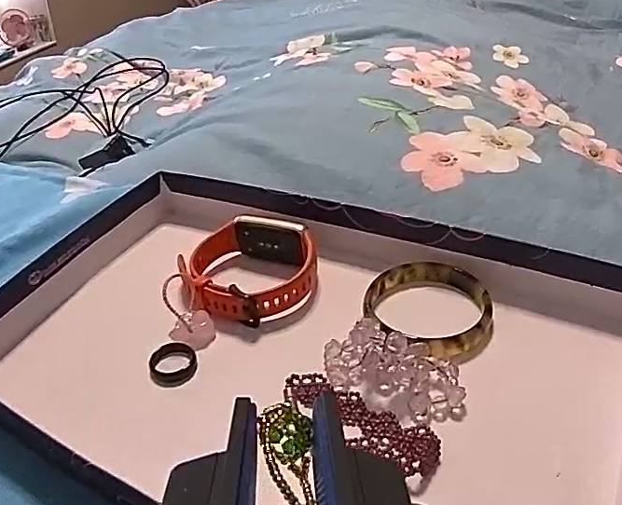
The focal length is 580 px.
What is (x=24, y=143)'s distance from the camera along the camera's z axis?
77.8 centimetres

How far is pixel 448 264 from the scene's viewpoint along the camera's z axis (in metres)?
0.29

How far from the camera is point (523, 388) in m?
0.23

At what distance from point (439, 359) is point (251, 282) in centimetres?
11.3

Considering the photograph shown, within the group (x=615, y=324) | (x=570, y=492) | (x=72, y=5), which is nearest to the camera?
(x=570, y=492)

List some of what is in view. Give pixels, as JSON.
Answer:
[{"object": "green bead ornament", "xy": [284, 435]}]

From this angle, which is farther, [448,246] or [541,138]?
[541,138]

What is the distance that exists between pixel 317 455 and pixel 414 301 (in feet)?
0.61

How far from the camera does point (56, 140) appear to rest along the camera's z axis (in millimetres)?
782

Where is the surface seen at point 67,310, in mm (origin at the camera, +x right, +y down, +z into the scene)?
(-135, 32, 297)

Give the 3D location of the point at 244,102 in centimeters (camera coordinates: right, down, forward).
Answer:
(-7.6, -17.6, 65.3)

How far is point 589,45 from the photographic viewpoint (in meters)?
0.96

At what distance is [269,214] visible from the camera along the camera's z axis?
33.1 cm

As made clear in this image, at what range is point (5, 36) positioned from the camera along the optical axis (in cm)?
224.3

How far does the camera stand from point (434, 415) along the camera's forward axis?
22.2cm

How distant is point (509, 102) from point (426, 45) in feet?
0.64

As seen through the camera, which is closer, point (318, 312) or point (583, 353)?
point (583, 353)

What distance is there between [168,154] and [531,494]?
0.51 meters
